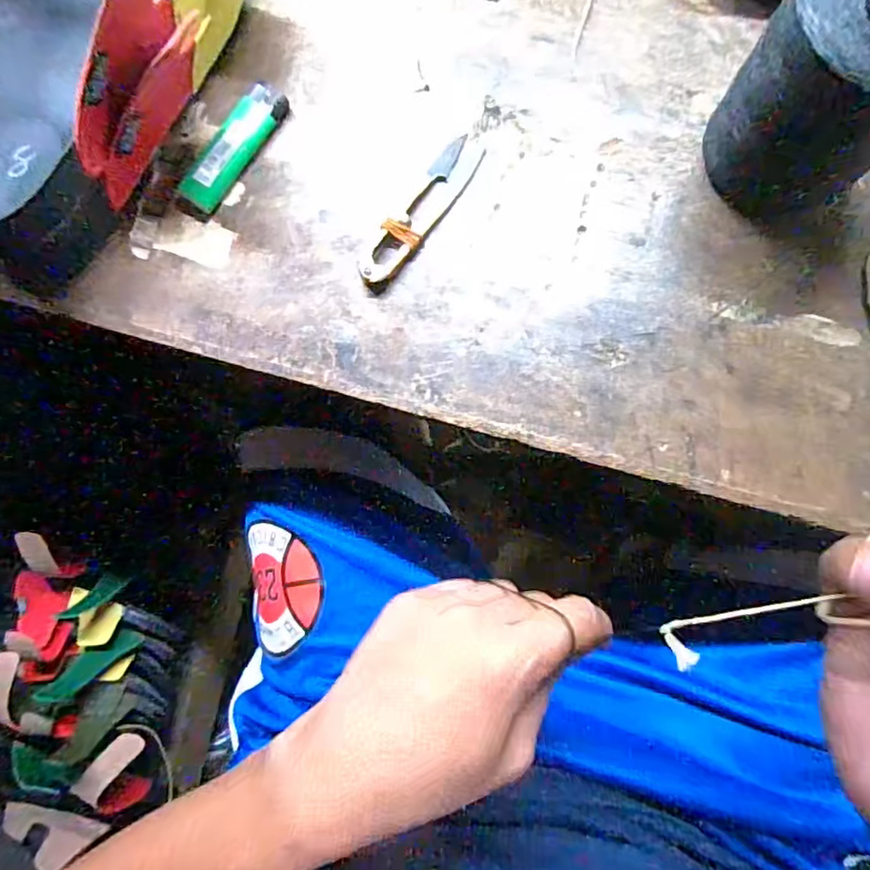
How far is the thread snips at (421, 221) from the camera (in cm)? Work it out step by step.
Edges: (480, 138), (362, 282)
True span ≈ 10.3 cm
Span in the image = sqrt((480 - 362)^2 + (282 - 138)^2) = 186 px
Focal length ≈ 580 px
Distance = focal length * true span / span in the image = 580 * 10.3 / 186 = 32.1 cm
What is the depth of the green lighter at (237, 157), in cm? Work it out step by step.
Edges: (275, 91), (185, 212)
True span ≈ 8.7 cm
Span in the image = sqrt((275 - 185)^2 + (212 - 91)^2) = 151 px
Distance = focal length * true span / span in the image = 580 * 8.7 / 151 = 33.4 cm
